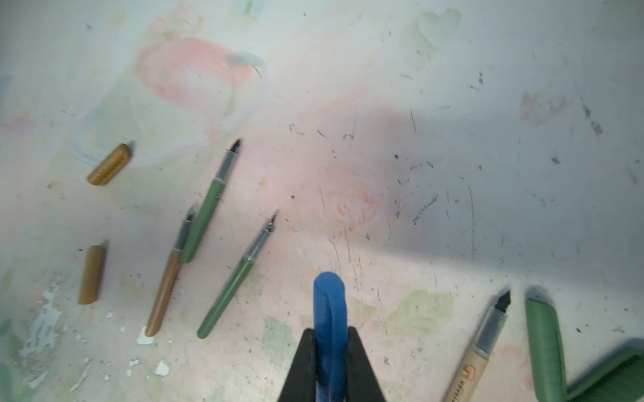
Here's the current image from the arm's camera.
1. How far is the brown pen located at [167, 288] displaced sideways from the gripper fingers?
[1] 15 centimeters to the right
[2] 15 centimeters to the left
[2]
2. Sideways and up-down adjustment to point the claw at the blue cap located at [329, 306]?
[1] 0 centimeters to the right, 2 centimeters up
[2] 0 centimeters to the right, 2 centimeters down
[1]
3. Work out how much the end effector should move sideways and vertically to point at the tan pen located at [481, 344].
[1] 10 centimeters to the right, 5 centimeters down
[2] 10 centimeters to the left, 5 centimeters up
[3] 10 centimeters to the right, 5 centimeters up
[4] 10 centimeters to the left, 5 centimeters down
[1]
4. What side-to-side motion aligns the claw with the green cap located at [543, 348]?
[1] 14 centimeters to the left
[2] 14 centimeters to the right
[2]
5. Up or down, going by the wrist camera, to point the end effector at the green cap located at [543, 348]?
[1] down
[2] up
[1]
6. How far in front of the end effector tip, along its axis, is the green cap located at [543, 348]?
3 centimeters
